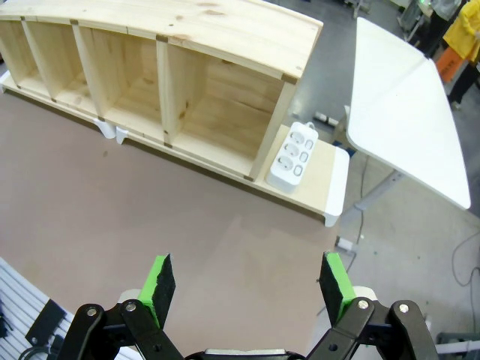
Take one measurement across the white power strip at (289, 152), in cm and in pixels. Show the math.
True span ≈ 6.9 cm
Endpoints: (280, 148), (308, 162)
Span in pixels = sqrt((308 - 280)^2 + (162 - 148)^2) = 31 px
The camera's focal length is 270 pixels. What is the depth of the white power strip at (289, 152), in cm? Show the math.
Depth = focal length * true span / span in pixels = 270 * 6.9 / 31 = 60.1 cm
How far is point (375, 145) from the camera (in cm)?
80.1
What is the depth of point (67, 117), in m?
0.635
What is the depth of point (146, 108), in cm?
60.3
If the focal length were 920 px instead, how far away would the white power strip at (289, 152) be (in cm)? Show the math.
Depth = focal length * true span / span in pixels = 920 * 6.9 / 31 = 204.8 cm
